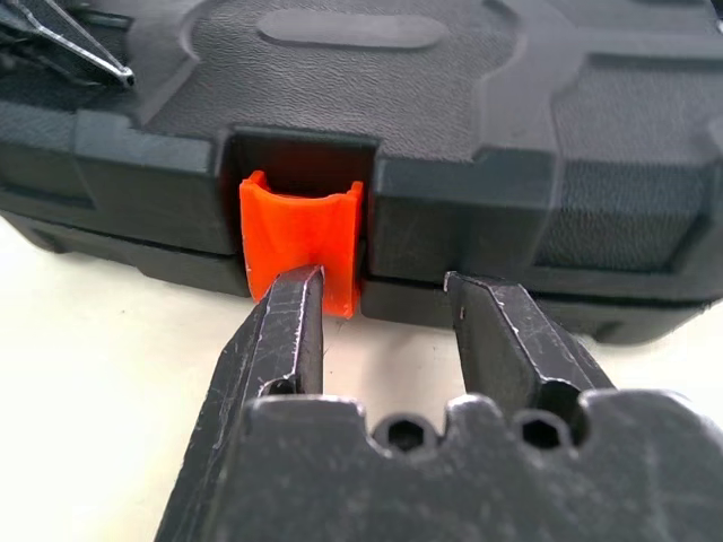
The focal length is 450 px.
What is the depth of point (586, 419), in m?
0.057
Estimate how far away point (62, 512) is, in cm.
10.7
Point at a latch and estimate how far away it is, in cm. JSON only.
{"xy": [296, 230], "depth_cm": 10.1}
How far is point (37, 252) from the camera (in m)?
0.159
